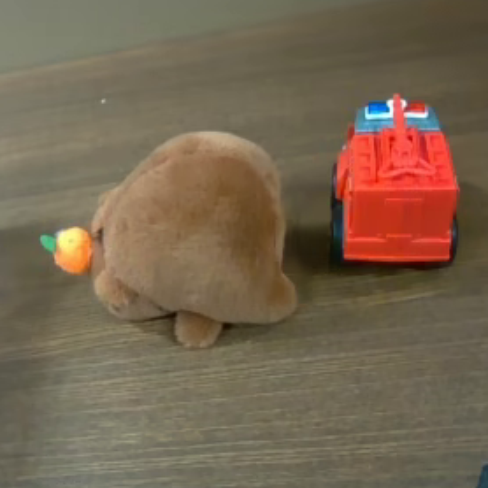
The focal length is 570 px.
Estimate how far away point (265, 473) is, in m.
0.241
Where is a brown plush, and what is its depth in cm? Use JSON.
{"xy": [190, 222], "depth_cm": 24.9}
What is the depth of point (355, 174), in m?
0.266
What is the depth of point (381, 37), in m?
0.506
